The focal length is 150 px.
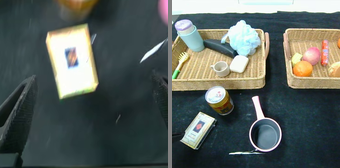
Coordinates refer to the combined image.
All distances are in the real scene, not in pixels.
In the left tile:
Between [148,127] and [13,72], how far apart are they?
0.26m

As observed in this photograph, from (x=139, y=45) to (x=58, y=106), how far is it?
175 mm

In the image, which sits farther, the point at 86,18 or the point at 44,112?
the point at 44,112

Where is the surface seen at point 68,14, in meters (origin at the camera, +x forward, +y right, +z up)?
(0.236, -0.024, 0.109)

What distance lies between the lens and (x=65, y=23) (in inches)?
9.40

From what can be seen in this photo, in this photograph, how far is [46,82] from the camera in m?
0.26

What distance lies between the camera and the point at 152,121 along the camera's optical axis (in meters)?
0.29

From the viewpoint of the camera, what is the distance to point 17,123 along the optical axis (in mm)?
83

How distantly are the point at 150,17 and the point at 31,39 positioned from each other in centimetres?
19.7

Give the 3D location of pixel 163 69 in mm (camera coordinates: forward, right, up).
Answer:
(268, 140, 26)

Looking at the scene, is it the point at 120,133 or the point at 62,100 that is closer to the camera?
the point at 62,100

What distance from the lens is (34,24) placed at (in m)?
0.23

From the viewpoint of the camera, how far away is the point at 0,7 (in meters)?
0.23

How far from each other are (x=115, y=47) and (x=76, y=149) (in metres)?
0.20

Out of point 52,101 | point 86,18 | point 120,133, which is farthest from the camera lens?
point 120,133

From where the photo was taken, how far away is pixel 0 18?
0.23m

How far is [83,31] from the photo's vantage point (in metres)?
0.23
